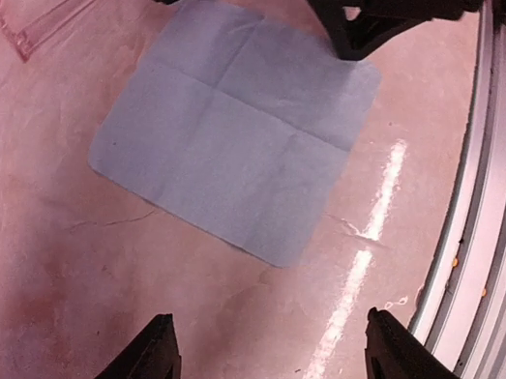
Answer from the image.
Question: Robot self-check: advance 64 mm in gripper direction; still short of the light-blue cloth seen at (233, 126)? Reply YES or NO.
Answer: YES.

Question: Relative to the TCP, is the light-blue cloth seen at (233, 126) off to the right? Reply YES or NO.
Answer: NO.

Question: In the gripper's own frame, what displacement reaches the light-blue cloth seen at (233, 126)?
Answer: Left 20 mm, up 21 mm, forward 118 mm.

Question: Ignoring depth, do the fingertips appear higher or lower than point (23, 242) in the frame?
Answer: Lower.

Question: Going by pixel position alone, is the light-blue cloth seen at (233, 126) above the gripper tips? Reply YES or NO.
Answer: YES.

